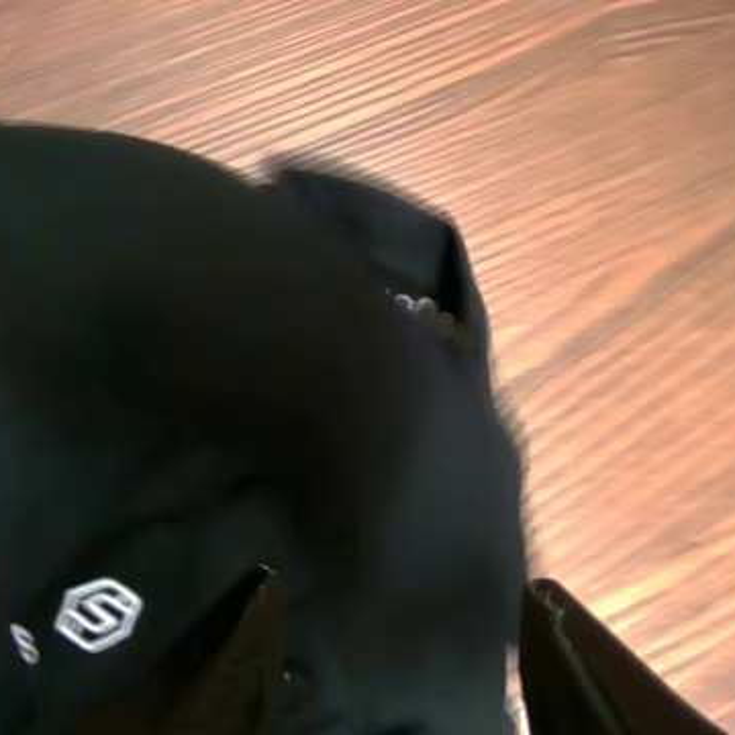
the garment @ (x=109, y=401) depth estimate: 22.7 cm.
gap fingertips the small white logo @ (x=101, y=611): 15.9 cm.
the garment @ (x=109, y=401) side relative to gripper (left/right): Left.
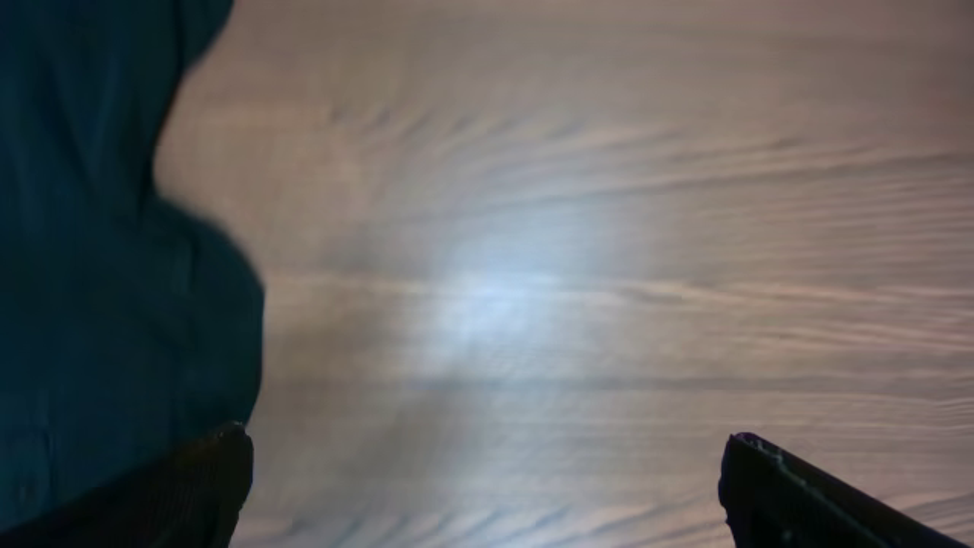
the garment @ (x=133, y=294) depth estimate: 32.0 cm.
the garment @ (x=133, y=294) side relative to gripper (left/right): Left.
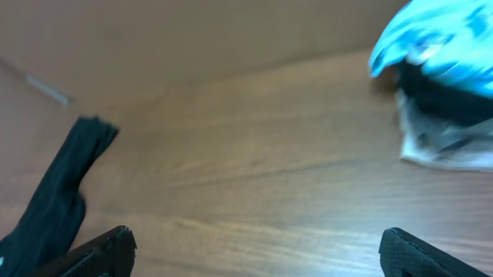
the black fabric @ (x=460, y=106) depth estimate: 30.1 cm.
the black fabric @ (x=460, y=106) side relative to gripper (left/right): Right.
